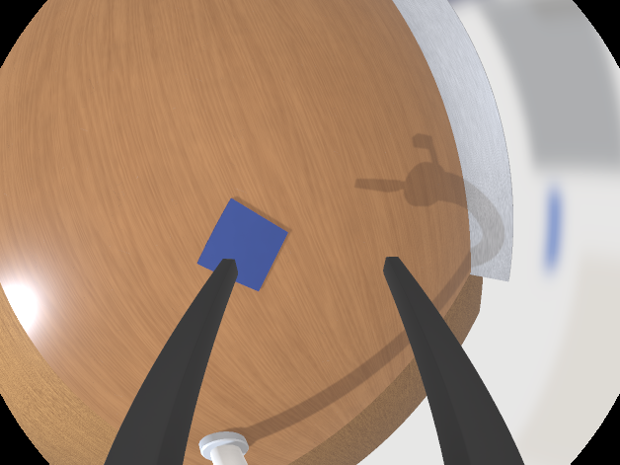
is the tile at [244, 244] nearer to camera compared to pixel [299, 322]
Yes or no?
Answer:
Yes
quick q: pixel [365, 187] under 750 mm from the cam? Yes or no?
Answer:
Yes
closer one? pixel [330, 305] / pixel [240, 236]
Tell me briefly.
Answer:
Pixel [240, 236] is closer to the camera.
